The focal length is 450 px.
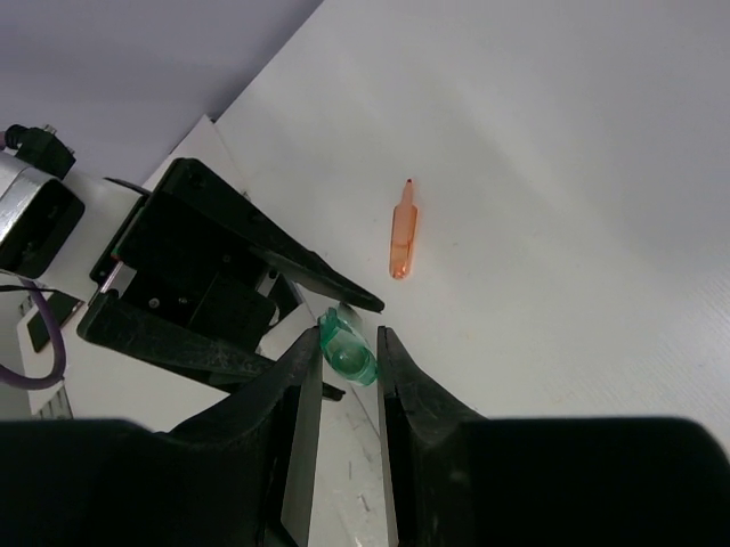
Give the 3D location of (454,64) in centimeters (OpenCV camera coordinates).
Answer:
(10.2, -24.9, 52.6)

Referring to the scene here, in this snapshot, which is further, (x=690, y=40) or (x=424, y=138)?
(x=424, y=138)

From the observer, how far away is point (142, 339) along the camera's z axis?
0.200m

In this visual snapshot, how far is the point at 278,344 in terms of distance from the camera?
0.570 meters

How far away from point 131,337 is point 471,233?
0.360 m

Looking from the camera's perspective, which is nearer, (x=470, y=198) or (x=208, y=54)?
(x=470, y=198)

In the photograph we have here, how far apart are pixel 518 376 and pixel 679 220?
19.6cm

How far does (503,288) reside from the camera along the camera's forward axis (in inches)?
17.74

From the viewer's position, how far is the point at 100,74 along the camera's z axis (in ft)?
2.029

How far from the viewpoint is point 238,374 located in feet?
0.714

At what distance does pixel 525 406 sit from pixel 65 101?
709mm

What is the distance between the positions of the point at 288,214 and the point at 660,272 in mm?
432

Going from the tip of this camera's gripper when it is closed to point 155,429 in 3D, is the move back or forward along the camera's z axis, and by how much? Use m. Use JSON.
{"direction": "back", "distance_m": 0.115}

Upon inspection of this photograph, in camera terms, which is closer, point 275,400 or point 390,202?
point 275,400

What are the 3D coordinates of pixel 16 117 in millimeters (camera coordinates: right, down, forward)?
(-480, -218, 610)

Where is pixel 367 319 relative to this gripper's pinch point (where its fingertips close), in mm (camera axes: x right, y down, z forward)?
(6, 30, 370)

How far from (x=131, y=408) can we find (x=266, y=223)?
1.956 ft

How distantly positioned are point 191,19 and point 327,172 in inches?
11.51

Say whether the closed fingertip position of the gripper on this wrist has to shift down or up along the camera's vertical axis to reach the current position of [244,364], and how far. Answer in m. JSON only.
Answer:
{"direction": "down", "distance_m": 0.023}

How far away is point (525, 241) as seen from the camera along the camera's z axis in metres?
0.448

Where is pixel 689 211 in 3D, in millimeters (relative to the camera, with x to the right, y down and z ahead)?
(277, -56, 384)

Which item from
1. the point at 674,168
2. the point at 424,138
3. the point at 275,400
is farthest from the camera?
the point at 424,138

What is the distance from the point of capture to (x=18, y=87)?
1.918 ft

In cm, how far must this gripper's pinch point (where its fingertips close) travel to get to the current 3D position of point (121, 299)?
12.8

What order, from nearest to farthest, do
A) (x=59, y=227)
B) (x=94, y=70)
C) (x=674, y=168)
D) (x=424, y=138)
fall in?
(x=59, y=227) → (x=674, y=168) → (x=424, y=138) → (x=94, y=70)

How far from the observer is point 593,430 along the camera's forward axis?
34 mm

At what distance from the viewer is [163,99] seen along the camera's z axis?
692mm
